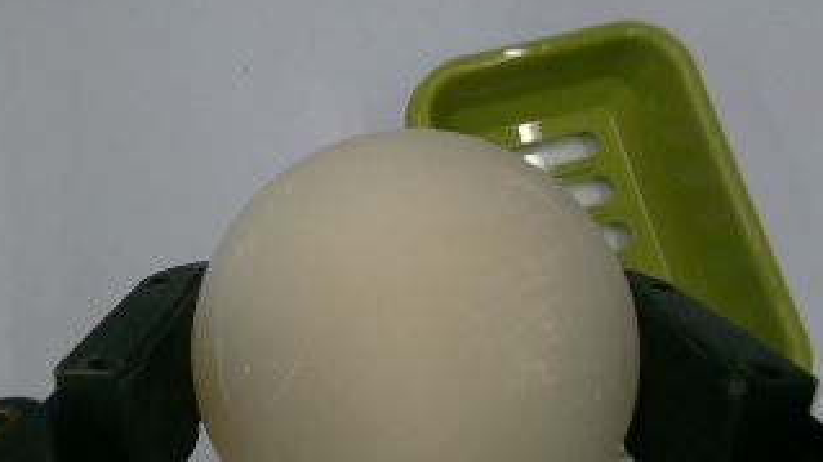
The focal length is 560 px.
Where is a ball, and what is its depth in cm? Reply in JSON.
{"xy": [416, 331], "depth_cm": 7.1}
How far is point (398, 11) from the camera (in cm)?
22.5
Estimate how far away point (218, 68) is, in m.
0.223
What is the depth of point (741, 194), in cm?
16.5
